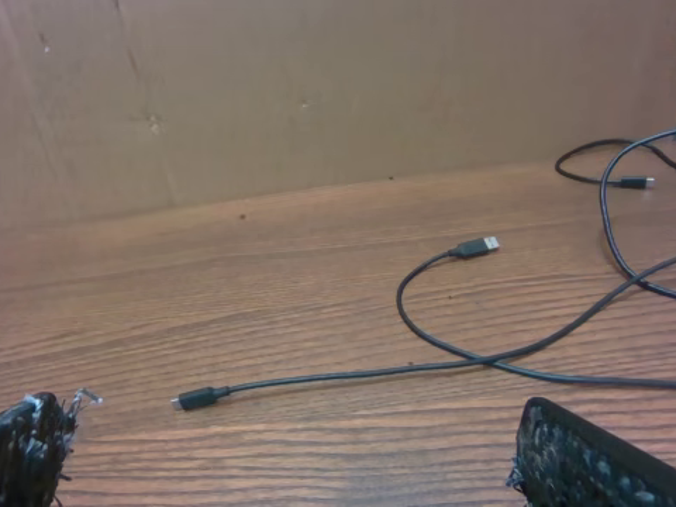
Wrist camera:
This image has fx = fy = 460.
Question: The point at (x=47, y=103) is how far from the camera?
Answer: Around 53.6 cm

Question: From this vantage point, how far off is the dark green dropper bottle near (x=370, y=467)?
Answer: There isn't a dark green dropper bottle in this view.

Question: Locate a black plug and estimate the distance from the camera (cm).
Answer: (x=197, y=399), 30.7 cm

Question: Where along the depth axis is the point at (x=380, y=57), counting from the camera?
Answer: Around 54.5 cm

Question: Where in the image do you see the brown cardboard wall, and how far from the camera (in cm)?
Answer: (x=273, y=97), 55.7 cm

